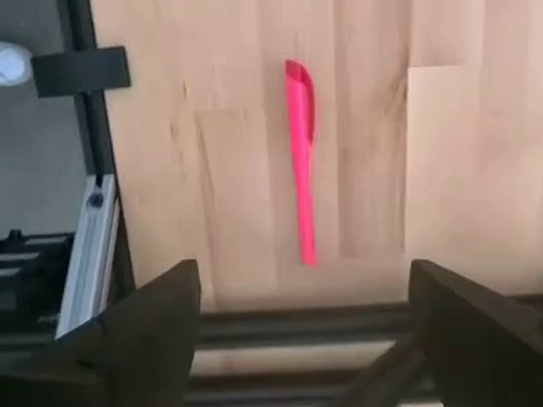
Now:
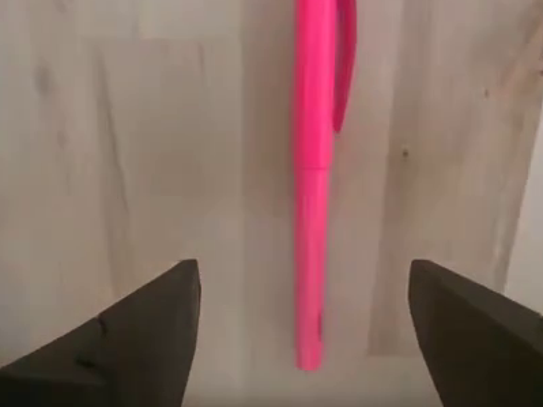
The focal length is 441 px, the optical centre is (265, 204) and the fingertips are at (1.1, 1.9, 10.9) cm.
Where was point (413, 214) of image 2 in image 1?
[353, 181]
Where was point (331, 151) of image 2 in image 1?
[310, 153]
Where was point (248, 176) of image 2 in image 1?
[271, 170]
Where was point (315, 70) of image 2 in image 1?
[298, 118]
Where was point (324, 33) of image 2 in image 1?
[300, 102]
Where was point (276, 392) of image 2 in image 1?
[294, 282]
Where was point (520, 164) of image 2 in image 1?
[401, 152]
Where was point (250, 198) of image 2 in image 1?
[272, 182]
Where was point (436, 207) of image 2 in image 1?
[363, 176]
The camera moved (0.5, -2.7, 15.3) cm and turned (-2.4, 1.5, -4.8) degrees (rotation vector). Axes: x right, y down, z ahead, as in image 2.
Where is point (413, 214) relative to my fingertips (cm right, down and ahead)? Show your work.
Match in image 1: (353, 181)
Lens distortion: small
Corrected for the turn = (353, 181) rotated by (2.4, -1.5, 4.8) degrees = (344, 170)
Shift in x = 344 - 413 = -69 px
Pixels from centre = 344 - 265 = 79 px
Depth = (focal length × move right - pixels from centre × move ahead) / shift = (441 × 0.5 - 79 × 15.3) / (-69) = (220.5 - 1208.7) / (-69) = -988.2 / (-69) = 14.3 cm
Right of the camera = (x - centre x) × depth / focal length = (413 - 265) × 14.3 / 441 = 4.8 cm
Down from the camera = (y - centre y) × depth / focal length = (214 - 204) × 14.3 / 441 = 0.3 cm
From the fingertips = (right, down, depth) - fingertips = (4.8, 0.3, 14.3) - (1.1, 1.9, 10.9) = (3.7, -1.6, 3.4) cm
Between the fingers? no
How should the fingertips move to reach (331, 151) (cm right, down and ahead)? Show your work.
Match in image 1: (310, 153)
Lens distortion: small
Corrected for the turn = (310, 153) rotated by (2.4, -1.5, 4.8) degrees = (303, 138)
Shift in x = 303 - 331 = -28 px
Pixels from centre = 303 - 265 = 38 px
Depth = (focal length × move right - pixels from centre × move ahead) / shift = (441 × 0.5 - 38 × 15.3) / (-28) = (220.5 - 581.4) / (-28) = -360.9 / (-28) = 12.9 cm
Right of the camera = (x - centre x) × depth / focal length = (331 - 265) × 12.9 / 441 = 1.9 cm
Down from the camera = (y - centre y) × depth / focal length = (151 - 204) × 12.9 / 441 = -1.6 cm
From the fingertips = (right, down, depth) - fingertips = (1.9, -1.6, 12.9) - (1.1, 1.9, 10.9) = (0.8, -3.5, 2.0) cm
Between the fingers? no
